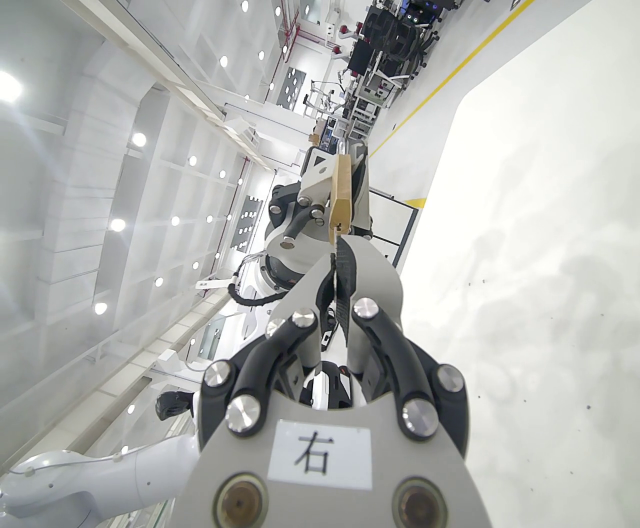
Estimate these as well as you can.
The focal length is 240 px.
how far apart the spot at x=333, y=71 and the spot at x=260, y=259
(Unit: millimetres)
The distance is about 6848 mm.
Estimate depth: the spot at x=385, y=50. (Unit: millimetres)
Somewhere near 3707 mm.
Which is farther away in this picture, the spot at x=491, y=37 or the spot at x=562, y=410?
The spot at x=491, y=37 is the farther one.
Does the camera see the spot at x=482, y=219 from a shorter distance than the spot at x=260, y=259? Return a boolean.
false
Please tell me the depth of the spot at x=333, y=71 as seen from the camera. (Unit: millimetres)
The spot at x=333, y=71 sits about 5636 mm away.
What's the spatial distance between the spot at x=562, y=410 and the spot at x=506, y=300 (millimetres)?
roughly 108 mm
Now find how far the spot at x=491, y=37 is from the spot at x=482, y=219. (Unit: millimetres)
Around 2558 mm.
